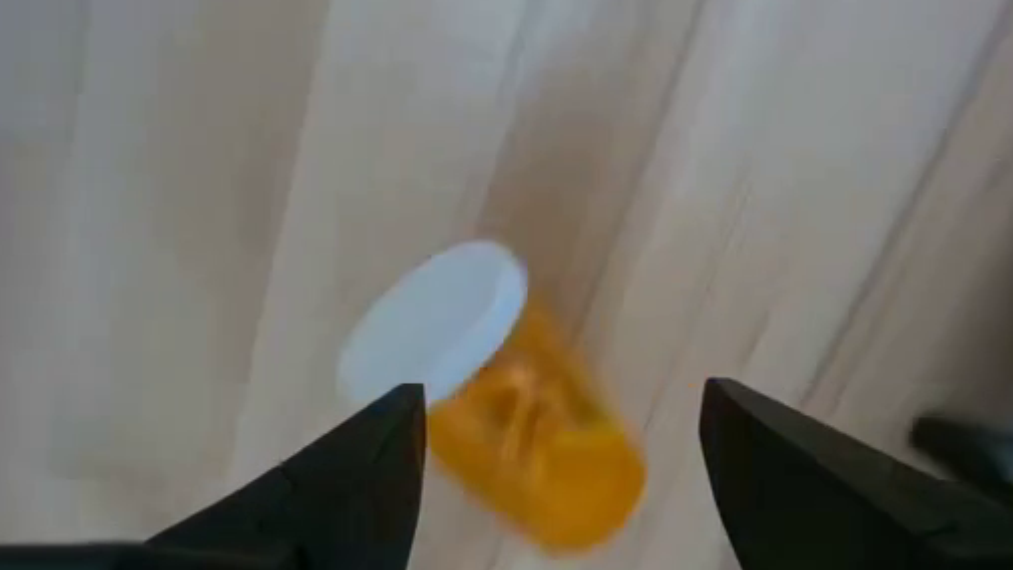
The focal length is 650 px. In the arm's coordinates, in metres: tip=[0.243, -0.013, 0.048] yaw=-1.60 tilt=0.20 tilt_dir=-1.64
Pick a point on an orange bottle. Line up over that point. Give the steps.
Orange bottle: pixel (524, 426)
Going straight down, the gripper lands at: (517, 324)
Gap right in the image ≈ -0.001 m
Gap up in the image ≈ -0.019 m
Image right, in the arm's axes = (cos(yaw), sin(yaw)) = (cos(-1.60), sin(-1.60)) = (-0.029, -1.000)
Image up, in the arm's axes = (-sin(yaw), cos(yaw)) = (1.000, -0.029)
Move = gap right · image right + gap up · image up = -0.001 · (-0.029, -1.000) + (-0.019) · (1.000, -0.029) = (-0.019, 0.002) m
Target = tip + move = (0.243, -0.013) + (-0.019, 0.002) = (0.224, -0.011) m
Distance to move = √((-0.019)² + 0.002²) = 0.019 m
Lined up to begin with (within 0.02 m)? 0.019 < 0.02, so yes
